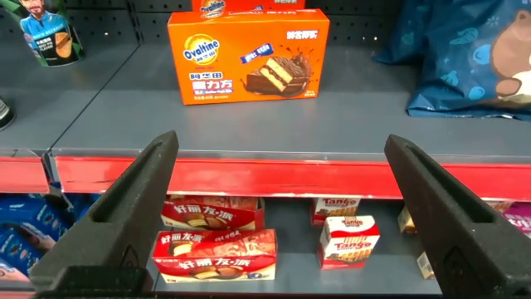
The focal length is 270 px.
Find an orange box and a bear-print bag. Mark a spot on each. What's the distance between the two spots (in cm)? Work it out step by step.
Orange box: pixel (250, 53), depth ≈ 32.3 cm
Bear-print bag: pixel (474, 85), depth ≈ 30.4 cm
Difference in the image plane ≈ 25.8 cm
Depth difference = 32.3 - 30.4 = 1.9 cm
Distance = √(difference in the image plane² + depth difference²) = √(25.8² + 1.9²) = 25.9 cm
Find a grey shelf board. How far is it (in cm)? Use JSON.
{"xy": [334, 127], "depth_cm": 33.0}
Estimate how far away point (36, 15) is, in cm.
39.2
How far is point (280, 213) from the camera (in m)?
0.712
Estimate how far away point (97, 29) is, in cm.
48.1
